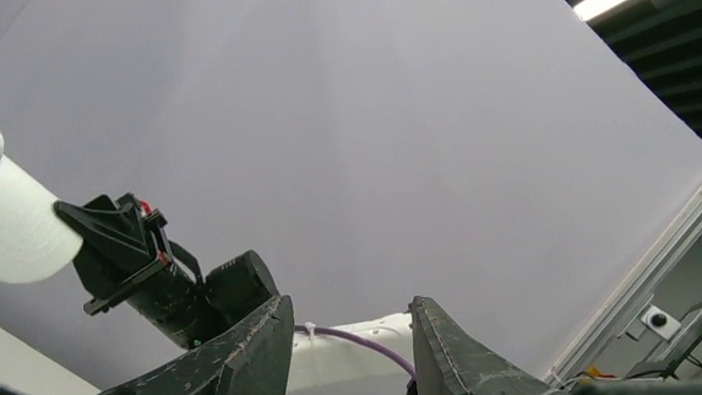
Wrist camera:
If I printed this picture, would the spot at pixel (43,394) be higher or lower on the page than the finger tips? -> lower
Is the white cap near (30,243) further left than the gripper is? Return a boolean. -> true
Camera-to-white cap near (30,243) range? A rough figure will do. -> 32cm
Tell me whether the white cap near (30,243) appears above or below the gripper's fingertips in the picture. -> above
